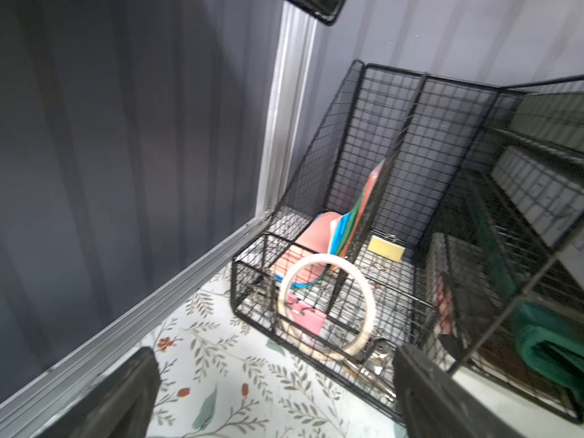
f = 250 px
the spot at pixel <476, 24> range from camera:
0.34 metres.
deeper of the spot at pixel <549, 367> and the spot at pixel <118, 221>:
The spot at pixel <118, 221>.
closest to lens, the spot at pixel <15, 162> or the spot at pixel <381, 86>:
The spot at pixel <15, 162>.
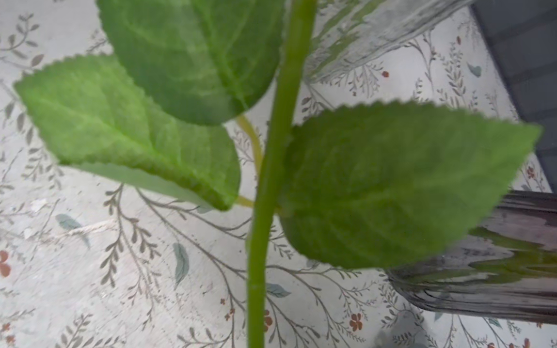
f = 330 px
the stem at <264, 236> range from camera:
0.08 metres.
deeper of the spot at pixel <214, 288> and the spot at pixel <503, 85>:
The spot at pixel <503, 85>.
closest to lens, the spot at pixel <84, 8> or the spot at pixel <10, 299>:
The spot at pixel <10, 299>.
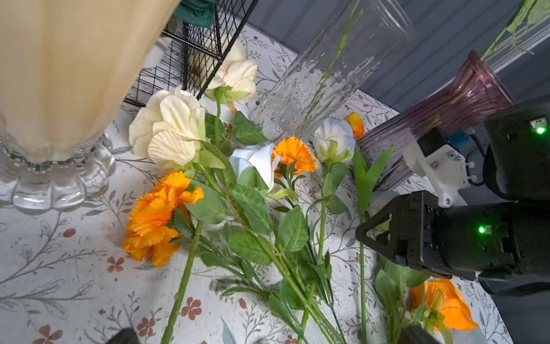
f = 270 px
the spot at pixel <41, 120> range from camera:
0.13 metres.
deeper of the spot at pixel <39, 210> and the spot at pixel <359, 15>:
The spot at pixel <359, 15>.
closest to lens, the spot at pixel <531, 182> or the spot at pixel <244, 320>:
The spot at pixel <531, 182>.
